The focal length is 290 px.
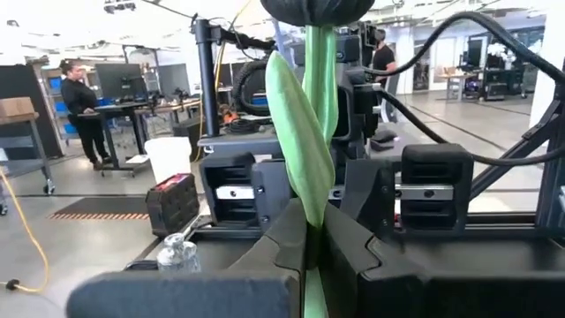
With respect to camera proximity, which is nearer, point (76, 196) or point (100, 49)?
point (76, 196)

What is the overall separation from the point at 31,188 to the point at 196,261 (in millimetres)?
4619

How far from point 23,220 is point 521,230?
392.2 cm

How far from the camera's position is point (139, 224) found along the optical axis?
8.538 ft

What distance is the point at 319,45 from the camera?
0.109m

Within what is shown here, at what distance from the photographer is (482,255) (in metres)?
0.504

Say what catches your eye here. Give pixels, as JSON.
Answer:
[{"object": "dark-headed tulip", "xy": [311, 105]}]

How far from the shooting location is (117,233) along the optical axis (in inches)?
97.31

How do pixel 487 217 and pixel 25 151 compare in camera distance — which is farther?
pixel 25 151

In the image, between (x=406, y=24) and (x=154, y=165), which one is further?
(x=406, y=24)

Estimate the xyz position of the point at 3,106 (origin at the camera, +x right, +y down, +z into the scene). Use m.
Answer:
(-3.040, -0.595, 3.057)

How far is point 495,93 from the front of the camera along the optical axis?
5.271m

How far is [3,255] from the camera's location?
2270 mm

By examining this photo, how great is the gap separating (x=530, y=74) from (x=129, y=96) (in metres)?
6.777

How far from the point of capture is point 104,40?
4826mm

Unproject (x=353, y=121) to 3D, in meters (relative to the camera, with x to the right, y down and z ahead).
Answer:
(0.051, -0.030, 0.213)

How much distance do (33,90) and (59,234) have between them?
2663 millimetres

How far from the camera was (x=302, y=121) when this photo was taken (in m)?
0.091
